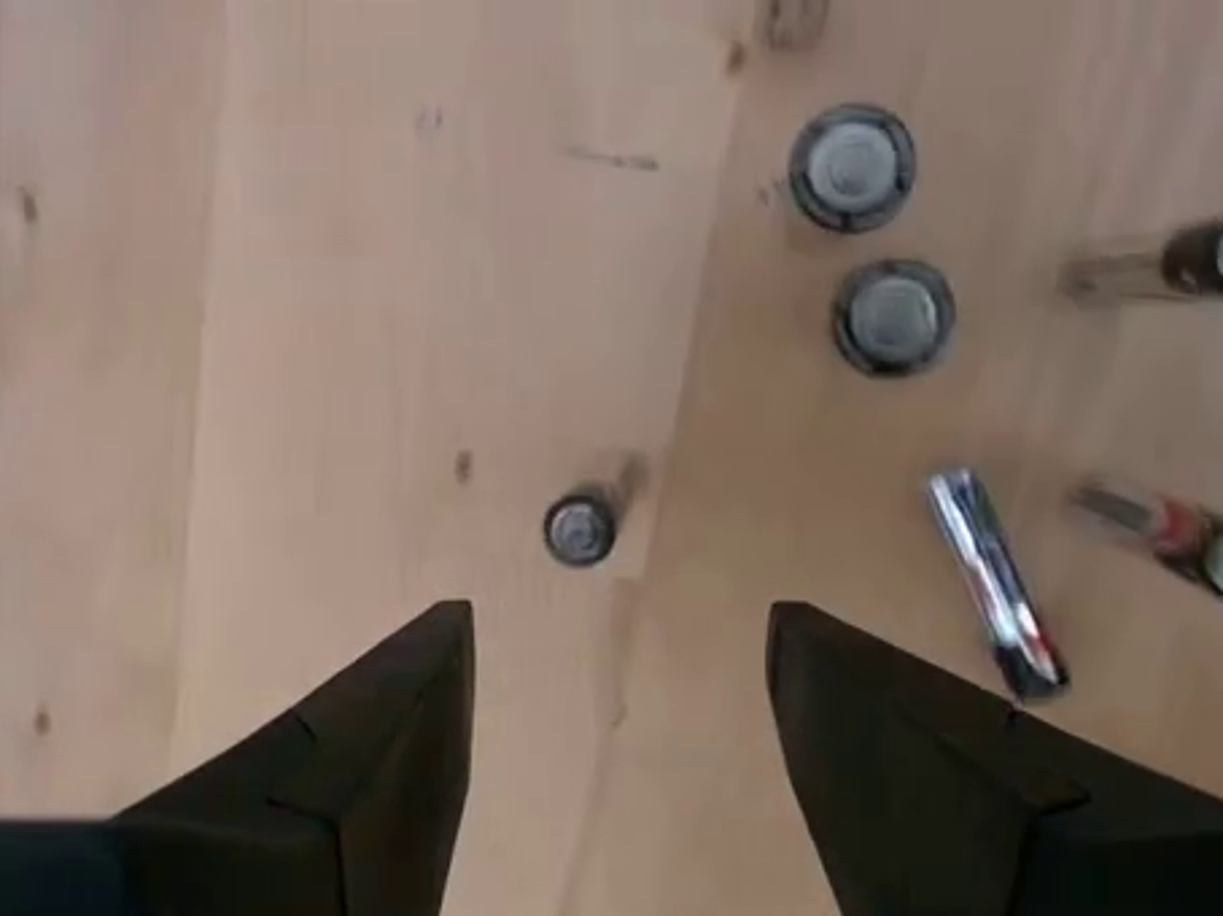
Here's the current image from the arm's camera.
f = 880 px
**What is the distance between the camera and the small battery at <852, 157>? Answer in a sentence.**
The camera's distance to the small battery at <852, 157> comes out to 98 millimetres.

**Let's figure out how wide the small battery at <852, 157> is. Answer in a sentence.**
In reality, the small battery at <852, 157> is 14 millimetres wide.

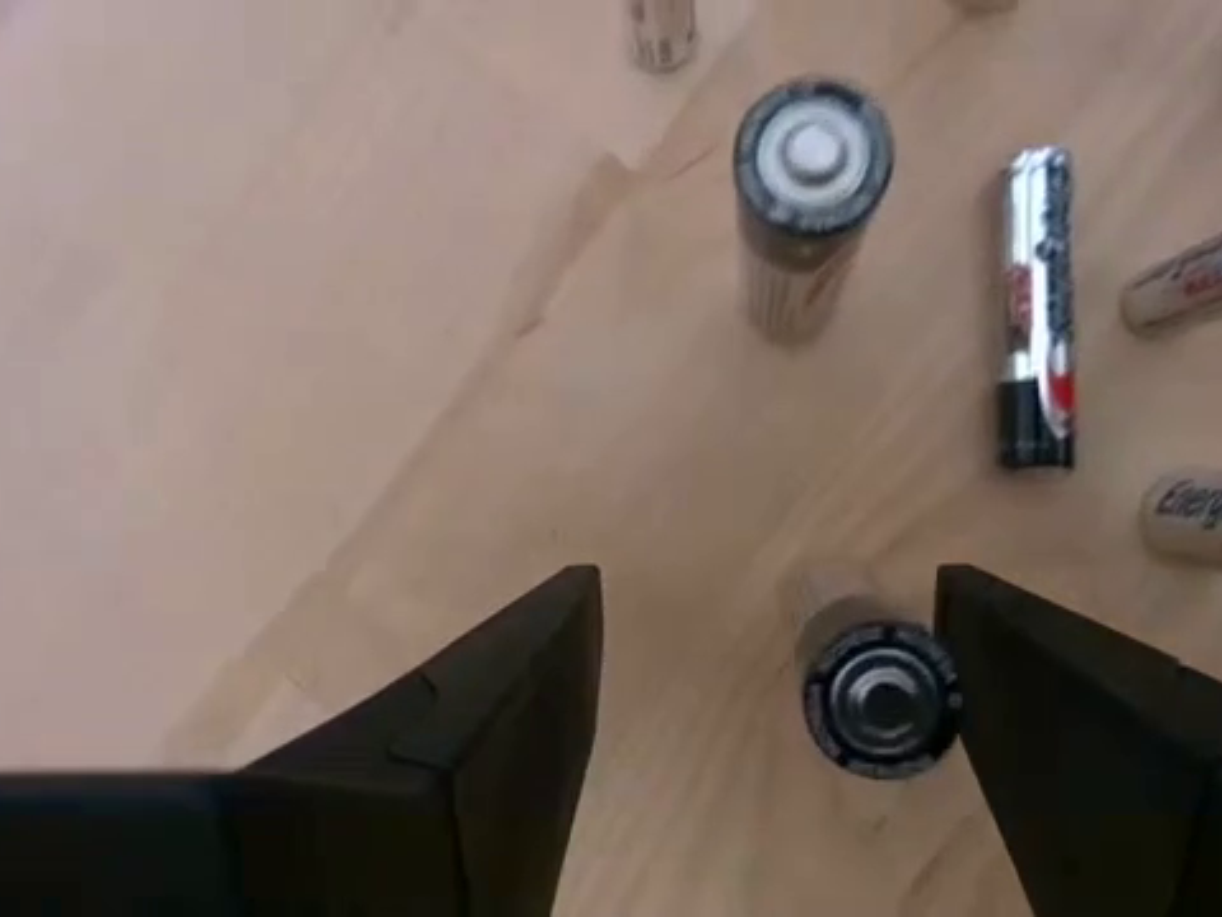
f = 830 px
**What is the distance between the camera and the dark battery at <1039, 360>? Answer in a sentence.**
The camera's distance to the dark battery at <1039, 360> comes out to 107 millimetres.

